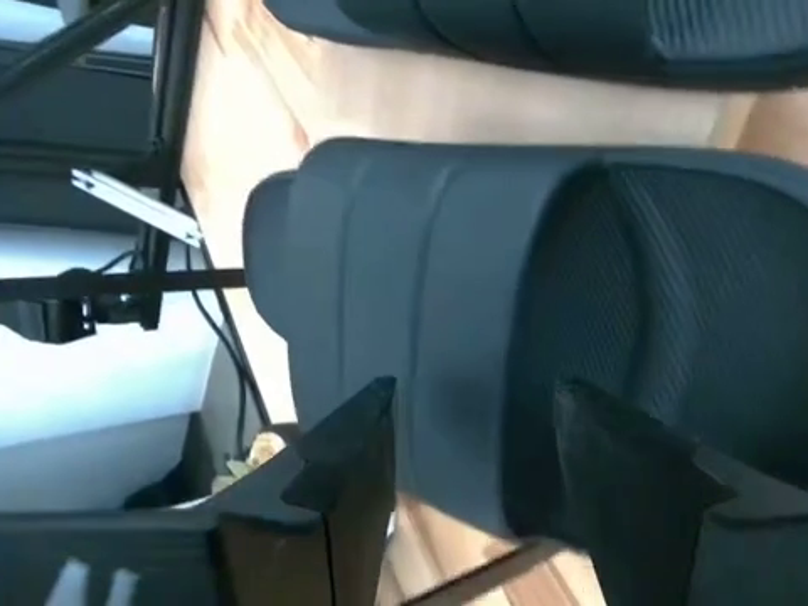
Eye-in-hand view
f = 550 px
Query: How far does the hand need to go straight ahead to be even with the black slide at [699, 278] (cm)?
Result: about 0.8 centimetres
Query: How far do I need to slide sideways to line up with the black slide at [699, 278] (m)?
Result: 0.043 metres right
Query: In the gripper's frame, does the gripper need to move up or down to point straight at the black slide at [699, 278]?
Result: up
